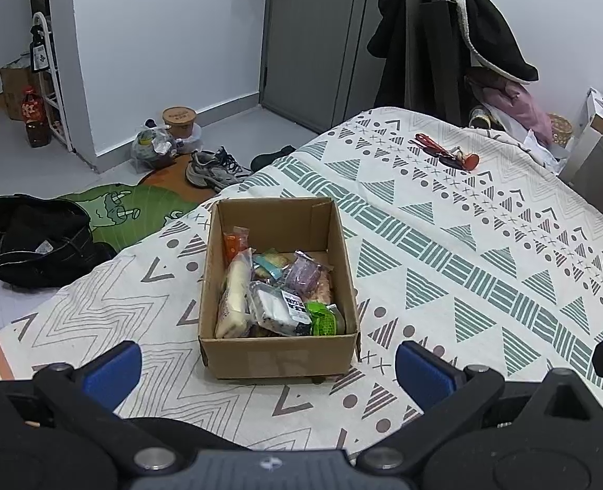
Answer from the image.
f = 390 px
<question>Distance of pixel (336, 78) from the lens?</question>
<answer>roughly 155.2cm</answer>
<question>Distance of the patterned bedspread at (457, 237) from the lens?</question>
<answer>roughly 60.5cm</answer>
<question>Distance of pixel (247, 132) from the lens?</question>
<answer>roughly 168.4cm</answer>
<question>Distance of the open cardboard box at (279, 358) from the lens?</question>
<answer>roughly 36.4cm</answer>
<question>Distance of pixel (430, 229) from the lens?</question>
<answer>roughly 61.4cm</answer>
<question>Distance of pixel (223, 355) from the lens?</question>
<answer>roughly 35.7cm</answer>
